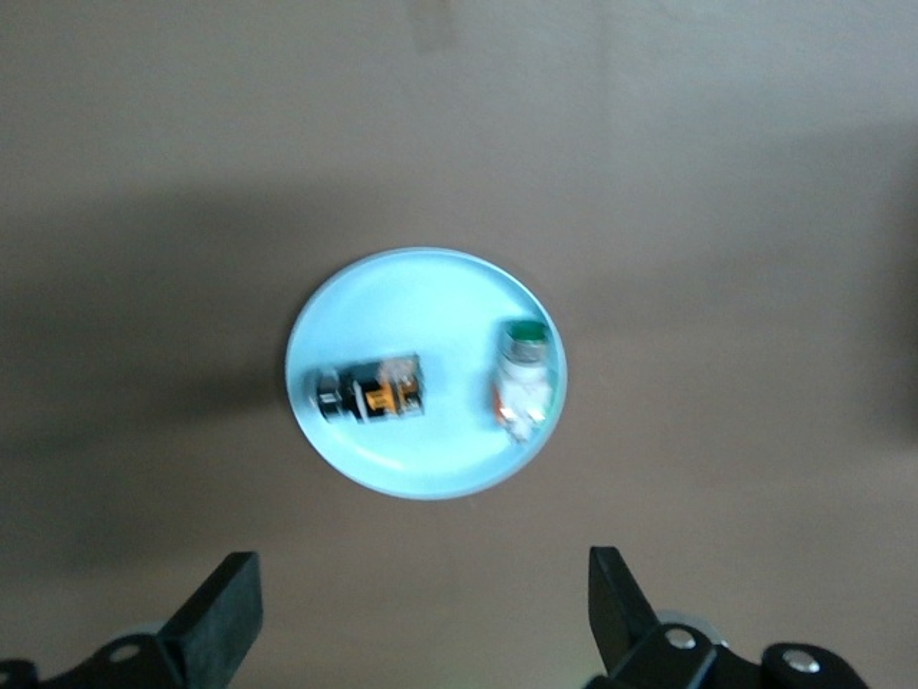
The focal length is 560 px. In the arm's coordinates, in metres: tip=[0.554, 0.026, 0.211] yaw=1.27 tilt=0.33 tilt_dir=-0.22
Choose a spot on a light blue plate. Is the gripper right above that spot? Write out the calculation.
Light blue plate: at (418, 293)
Spot straight below the gripper: (436, 307)
Error right in the picture ≈ -0.011 m
Error up in the picture ≈ 0.010 m
Picture right, in the arm's axes = (cos(yaw), sin(yaw)) = (cos(1.27), sin(1.27)) = (0.296, 0.955)
Picture up, in the arm's axes = (-sin(yaw), cos(yaw)) = (-0.955, 0.296)
Move = error right × picture right + error up × picture up = -0.011 × (0.296, 0.955) + 0.010 × (-0.955, 0.296) = (-0.013, -0.008) m
New position = tip + move = (0.554, 0.026) + (-0.013, -0.008) = (0.541, 0.018) m
Length of the move = √((-0.013)² + (-0.008)²) = 0.015 m
Lined up (within 0.02 m)? 0.015 < 0.02, so yes
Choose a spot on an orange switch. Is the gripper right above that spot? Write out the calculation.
Orange switch: at (373, 391)
Spot straight below the gripper: (436, 307)
Error right in the picture ≈ -0.041 m
Error up in the picture ≈ -0.045 m
Picture right, in the arm's axes = (cos(yaw), sin(yaw)) = (cos(1.27), sin(1.27)) = (0.296, 0.955)
Picture up, in the arm's axes = (-sin(yaw), cos(yaw)) = (-0.955, 0.296)
Move = error right × picture right + error up × picture up = -0.041 × (0.296, 0.955) + (-0.045) × (-0.955, 0.296) = (0.031, -0.052) m
New position = tip + move = (0.554, 0.026) + (0.031, -0.052) = (0.585, -0.026) m
Length of the move = √(0.031² + (-0.052)²) = 0.061 m
Lined up (within 0.02 m)? 0.061 ≥ 0.02, so no
